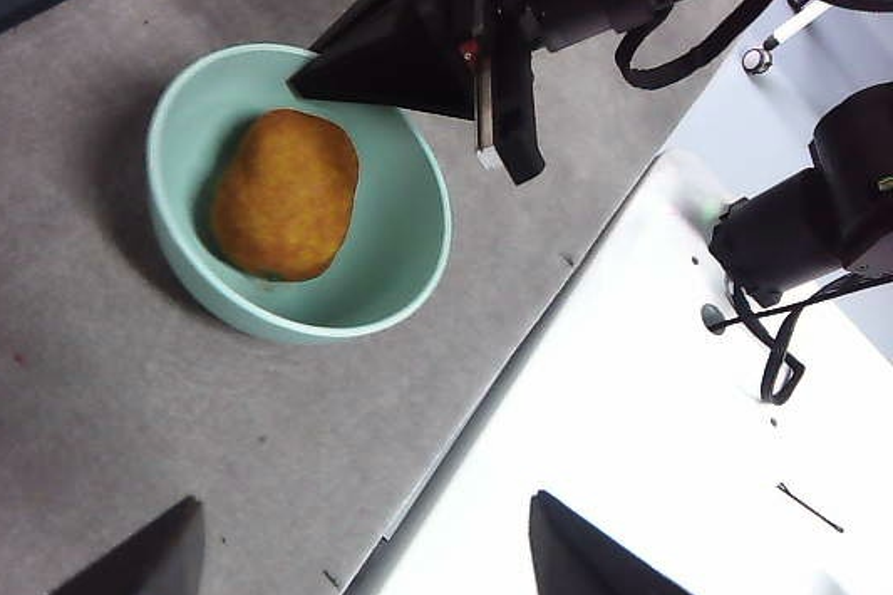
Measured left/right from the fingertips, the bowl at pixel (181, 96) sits 7 cm left.
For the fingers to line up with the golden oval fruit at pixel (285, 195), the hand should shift 3 cm left.
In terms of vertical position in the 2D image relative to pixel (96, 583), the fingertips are further up.
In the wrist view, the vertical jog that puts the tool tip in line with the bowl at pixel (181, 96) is 5 cm up.
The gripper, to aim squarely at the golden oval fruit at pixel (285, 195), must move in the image up.
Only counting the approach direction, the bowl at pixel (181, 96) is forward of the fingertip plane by 18 cm.
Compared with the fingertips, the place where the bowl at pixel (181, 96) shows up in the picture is higher.
